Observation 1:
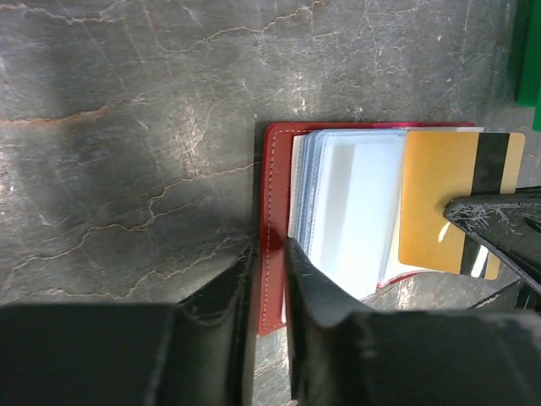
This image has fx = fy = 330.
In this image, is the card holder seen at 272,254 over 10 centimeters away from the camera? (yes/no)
yes
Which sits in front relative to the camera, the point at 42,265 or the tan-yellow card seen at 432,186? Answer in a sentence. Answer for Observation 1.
Comparing the point at 42,265 with the tan-yellow card seen at 432,186, the nearer to the camera is the point at 42,265.
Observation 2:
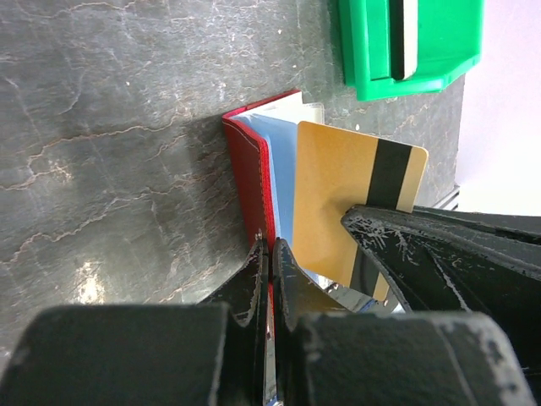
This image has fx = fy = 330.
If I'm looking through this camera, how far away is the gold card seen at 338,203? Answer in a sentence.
The distance from the camera to the gold card seen at 338,203 is 15.0 centimeters.
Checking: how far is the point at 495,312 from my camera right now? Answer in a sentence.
In this image, the depth of the point at 495,312 is roughly 12.3 centimeters.
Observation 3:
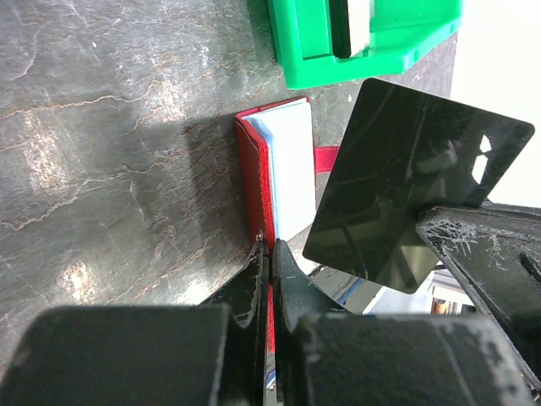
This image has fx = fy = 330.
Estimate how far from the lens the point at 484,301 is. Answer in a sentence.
From the viewpoint of this photo, the point at 484,301 is 12.5 centimeters away.
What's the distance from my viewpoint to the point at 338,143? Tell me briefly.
The point at 338,143 is at a depth of 30.5 centimeters.
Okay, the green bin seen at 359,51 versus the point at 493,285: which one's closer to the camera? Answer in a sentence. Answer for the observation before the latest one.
Looking at the green bin seen at 359,51 and the point at 493,285, what sits nearer the lens is the point at 493,285.
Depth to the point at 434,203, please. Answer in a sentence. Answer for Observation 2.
The point at 434,203 lies at roughly 61.0 centimeters from the camera.
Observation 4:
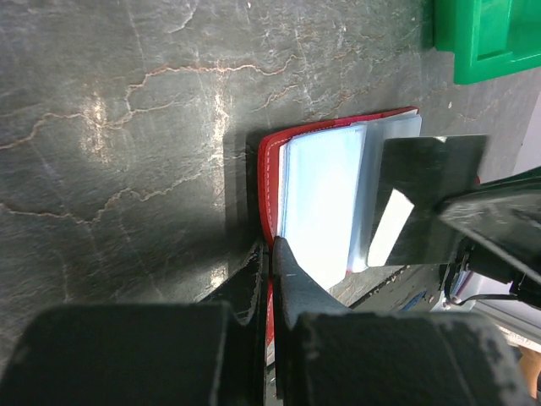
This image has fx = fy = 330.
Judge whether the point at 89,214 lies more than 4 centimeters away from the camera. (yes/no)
yes
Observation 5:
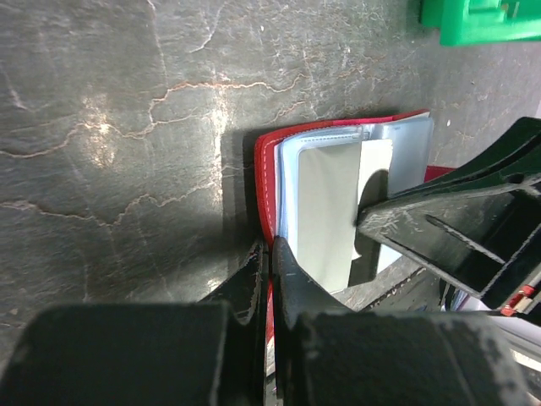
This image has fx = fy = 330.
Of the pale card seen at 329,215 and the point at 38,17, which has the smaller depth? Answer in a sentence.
Of the point at 38,17 and the pale card seen at 329,215, the one nearer the lens is the point at 38,17.
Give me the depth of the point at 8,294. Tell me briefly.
The point at 8,294 is at a depth of 8.8 centimeters.
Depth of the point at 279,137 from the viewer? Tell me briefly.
The point at 279,137 sits 13.5 centimeters from the camera.
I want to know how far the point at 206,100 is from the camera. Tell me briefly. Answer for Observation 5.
The point at 206,100 is at a depth of 11.4 centimeters.
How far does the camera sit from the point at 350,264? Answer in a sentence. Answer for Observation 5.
The z-distance from the camera to the point at 350,264 is 18.5 centimeters.
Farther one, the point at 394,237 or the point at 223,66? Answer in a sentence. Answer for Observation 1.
From the camera's viewpoint, the farther of the point at 394,237 and the point at 223,66 is the point at 394,237.
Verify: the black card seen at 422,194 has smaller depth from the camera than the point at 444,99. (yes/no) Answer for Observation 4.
yes
